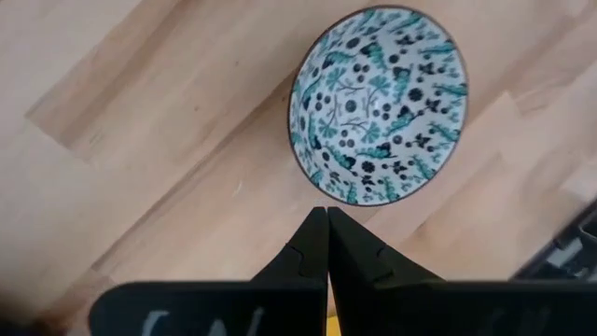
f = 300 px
Let me check the distance from the patterned bowl located at (380,104) to the spot at pixel (337,142). Give it in meters. Around 0.044 metres.
Estimate how far from the lens the patterned bowl located at (380,104) is. Give it in meters. Estimated at 0.228 metres.
Where along the depth axis is the spot at pixel (378,140), counting from the camera (meters)? 0.232 metres or so.
